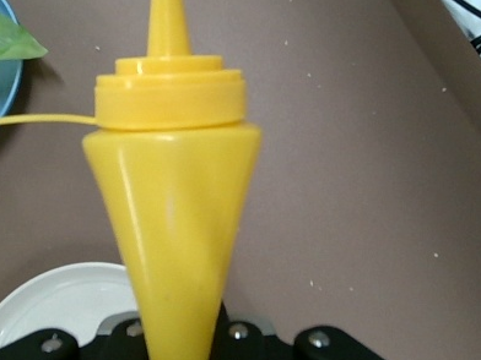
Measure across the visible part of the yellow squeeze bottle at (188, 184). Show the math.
Physical span ≈ 3.9 cm
Opposite edges: (90, 164), (245, 196)
Span in pixels = √((245 − 90)² + (196 − 164)²) = 158 px
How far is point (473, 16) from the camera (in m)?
0.416
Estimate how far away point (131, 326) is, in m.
0.122
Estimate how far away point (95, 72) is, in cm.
43.1
